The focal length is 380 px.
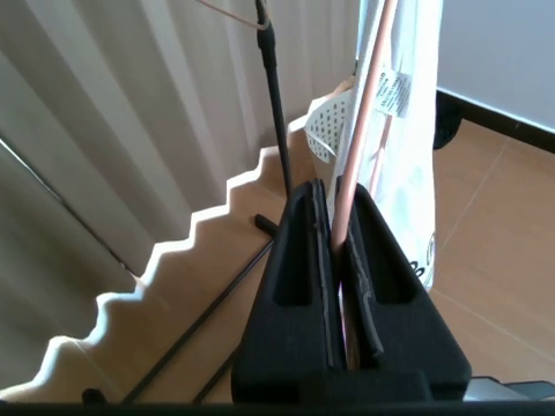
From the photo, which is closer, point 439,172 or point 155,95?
point 155,95

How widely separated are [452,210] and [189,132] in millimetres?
1000

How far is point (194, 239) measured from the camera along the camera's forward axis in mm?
1477

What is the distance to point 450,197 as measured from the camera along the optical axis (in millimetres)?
1427

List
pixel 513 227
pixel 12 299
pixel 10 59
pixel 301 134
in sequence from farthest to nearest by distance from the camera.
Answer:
pixel 301 134 > pixel 513 227 > pixel 12 299 > pixel 10 59

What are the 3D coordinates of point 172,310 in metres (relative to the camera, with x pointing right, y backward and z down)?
(-0.355, -1.310, 0.353)

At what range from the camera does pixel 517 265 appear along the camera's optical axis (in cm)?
121.6

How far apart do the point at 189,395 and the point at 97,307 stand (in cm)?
45.0

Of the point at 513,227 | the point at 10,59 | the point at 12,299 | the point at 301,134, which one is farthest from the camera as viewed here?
the point at 301,134

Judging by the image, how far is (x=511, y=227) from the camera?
1304 mm

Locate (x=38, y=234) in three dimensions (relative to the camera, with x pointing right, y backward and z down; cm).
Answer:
(-62.0, -101.2, 6.8)

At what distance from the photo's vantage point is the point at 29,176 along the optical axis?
3.017ft

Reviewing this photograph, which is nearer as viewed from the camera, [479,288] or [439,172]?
[479,288]

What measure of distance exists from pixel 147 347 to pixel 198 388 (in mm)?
228

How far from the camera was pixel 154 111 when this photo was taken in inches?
43.39

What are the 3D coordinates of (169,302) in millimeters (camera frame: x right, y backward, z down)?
(-372, -1331, 329)

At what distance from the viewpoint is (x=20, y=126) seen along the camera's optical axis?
0.855m

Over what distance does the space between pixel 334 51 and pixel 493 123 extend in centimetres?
77.2

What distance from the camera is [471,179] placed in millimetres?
1462

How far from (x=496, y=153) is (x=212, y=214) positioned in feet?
3.995

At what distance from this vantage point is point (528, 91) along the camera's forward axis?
1420mm

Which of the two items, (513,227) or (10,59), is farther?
(513,227)

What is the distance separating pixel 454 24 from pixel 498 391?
4.376ft
